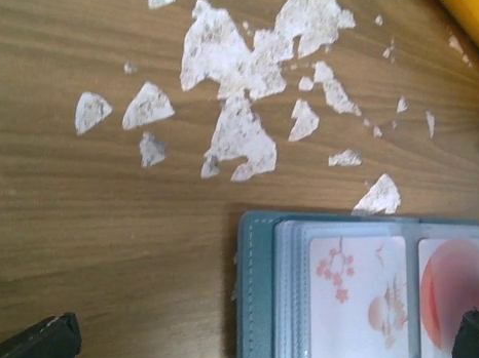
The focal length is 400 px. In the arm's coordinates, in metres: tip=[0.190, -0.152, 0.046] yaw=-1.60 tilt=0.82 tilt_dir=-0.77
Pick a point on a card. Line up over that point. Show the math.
Card: at (358, 273)
Going straight down, the gripper lands at: (192, 317)
Gap right in the picture ≈ 0.061 m
Gap up in the picture ≈ 0.011 m
Picture right, in the arm's axes = (cos(yaw), sin(yaw)) = (cos(-1.60), sin(-1.60)) = (-0.029, -1.000)
Picture up, in the arm's axes = (-sin(yaw), cos(yaw)) = (1.000, -0.029)
Move = gap right · picture right + gap up · picture up = 0.061 · (-0.029, -1.000) + 0.011 · (1.000, -0.029) = (0.009, -0.061) m
New position = tip + move = (0.190, -0.152) + (0.009, -0.061) = (0.199, -0.213) m
Distance to move = √(0.009² + (-0.061)²) = 0.062 m
Lined up already (within 0.02 m)? 0.062 ≥ 0.02, so no
